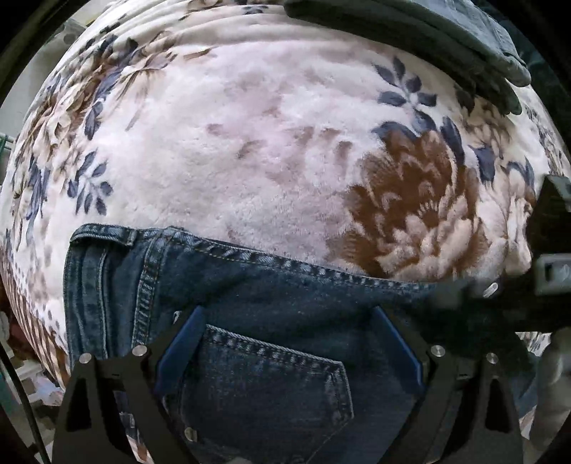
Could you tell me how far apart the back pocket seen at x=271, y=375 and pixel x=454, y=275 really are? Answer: The vector from the back pocket seen at x=271, y=375 to pixel x=454, y=275 has a length of 0.17 metres.
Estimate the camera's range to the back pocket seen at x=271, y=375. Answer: Relative to the camera, the back pocket seen at x=271, y=375 sits at a depth of 0.12 metres.
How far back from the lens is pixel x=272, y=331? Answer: Along the camera's viewing axis, pixel x=272, y=331 is 0.12 metres out.
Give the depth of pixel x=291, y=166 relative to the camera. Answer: The range from the camera to pixel x=291, y=166 is 0.14 metres.
